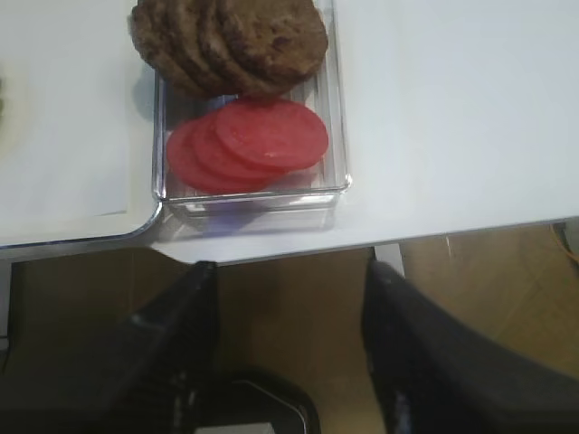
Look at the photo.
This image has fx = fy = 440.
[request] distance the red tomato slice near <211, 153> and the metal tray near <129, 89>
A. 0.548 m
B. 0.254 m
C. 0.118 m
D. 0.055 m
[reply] C
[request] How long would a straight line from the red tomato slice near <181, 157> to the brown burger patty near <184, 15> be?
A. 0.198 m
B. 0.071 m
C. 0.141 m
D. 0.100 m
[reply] D
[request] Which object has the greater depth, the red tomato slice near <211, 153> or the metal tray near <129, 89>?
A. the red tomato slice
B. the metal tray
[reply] B
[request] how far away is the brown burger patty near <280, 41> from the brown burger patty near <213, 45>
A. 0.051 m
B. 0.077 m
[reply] A
